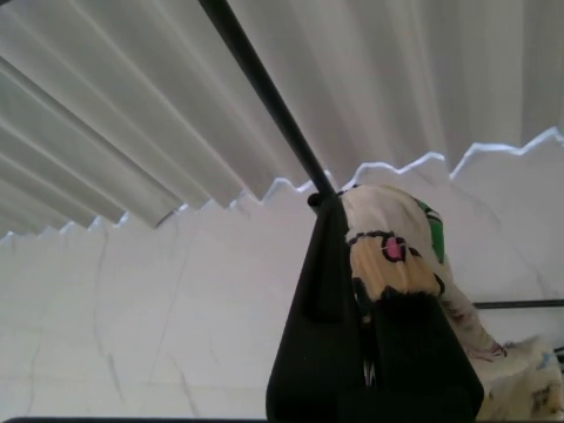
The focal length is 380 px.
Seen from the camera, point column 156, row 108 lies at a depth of 133 cm.
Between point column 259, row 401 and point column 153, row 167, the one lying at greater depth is point column 153, row 167.
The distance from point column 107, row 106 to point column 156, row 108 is 16 cm.
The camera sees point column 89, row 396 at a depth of 150 cm.
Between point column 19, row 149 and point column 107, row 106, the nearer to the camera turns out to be point column 107, row 106.
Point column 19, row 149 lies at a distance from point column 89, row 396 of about 100 cm.
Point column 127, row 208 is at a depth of 179 cm.
